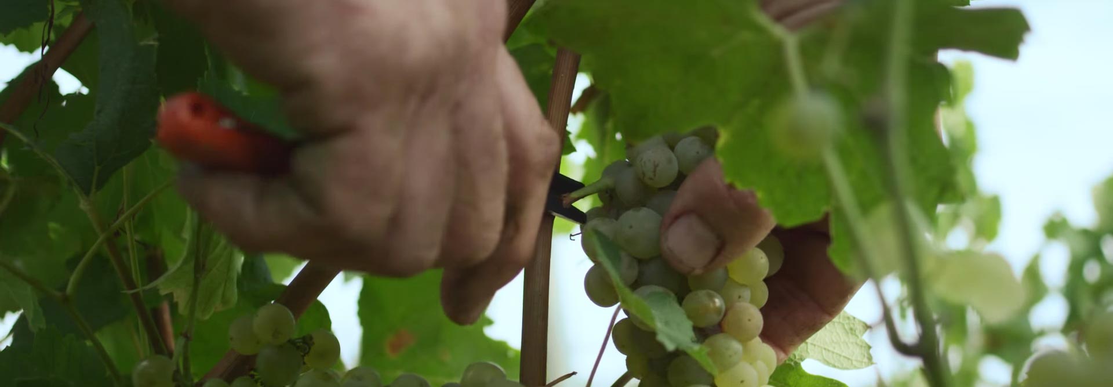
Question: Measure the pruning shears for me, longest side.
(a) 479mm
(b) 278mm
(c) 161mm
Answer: c

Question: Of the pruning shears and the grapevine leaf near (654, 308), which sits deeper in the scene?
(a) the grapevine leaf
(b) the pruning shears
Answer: a

